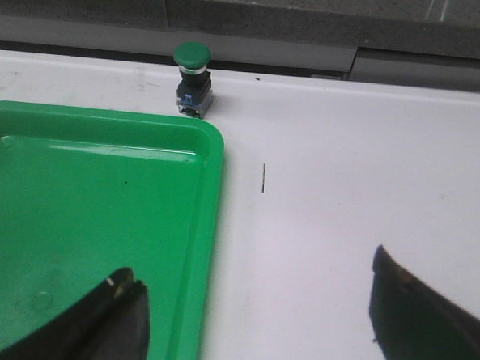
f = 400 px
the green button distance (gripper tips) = 34 centimeters
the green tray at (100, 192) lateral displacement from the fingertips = left 15 centimeters
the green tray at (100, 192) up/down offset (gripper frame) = down 7 centimeters
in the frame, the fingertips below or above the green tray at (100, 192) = below
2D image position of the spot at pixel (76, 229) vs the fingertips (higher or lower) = higher
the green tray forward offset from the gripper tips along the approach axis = 26 centimeters
